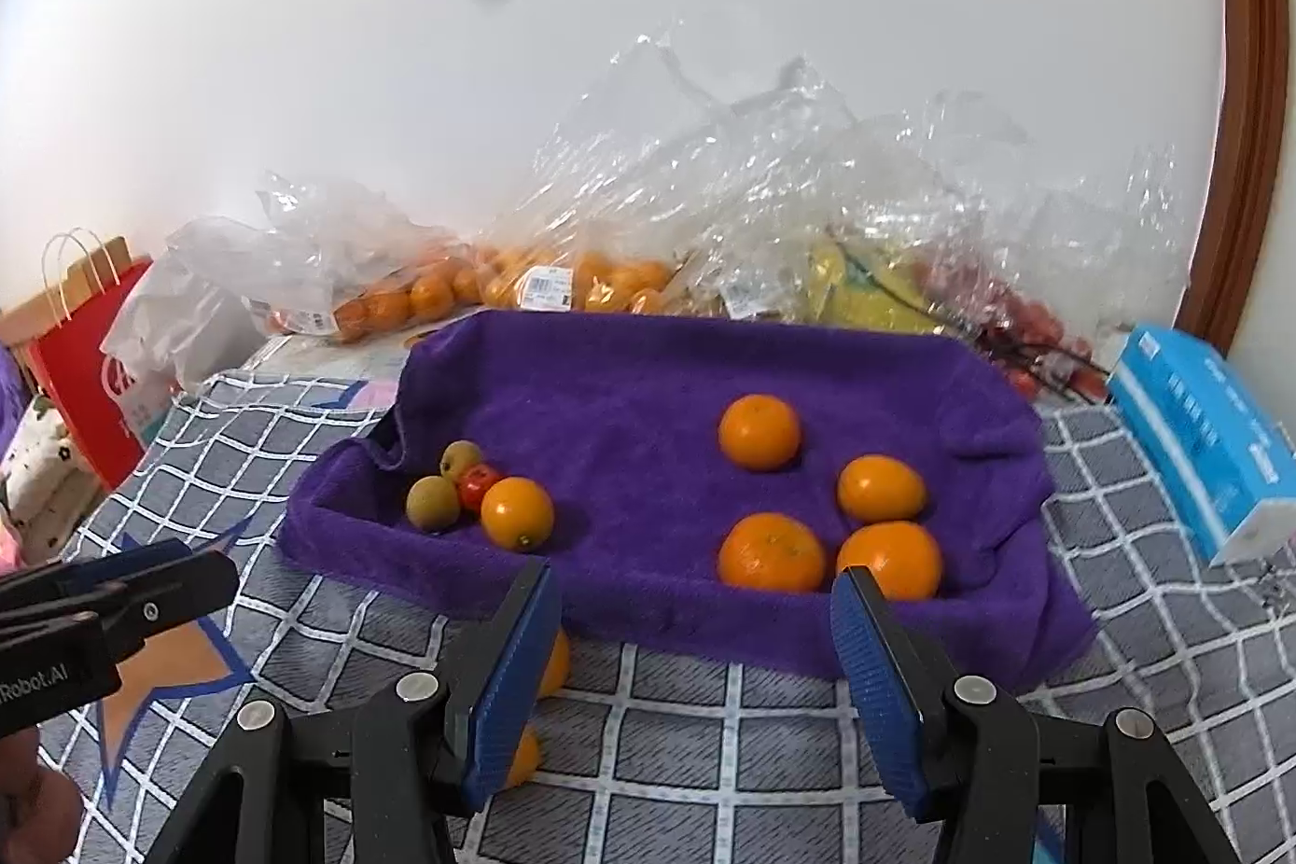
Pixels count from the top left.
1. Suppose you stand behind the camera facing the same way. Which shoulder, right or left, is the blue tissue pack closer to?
right
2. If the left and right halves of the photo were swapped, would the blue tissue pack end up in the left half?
yes
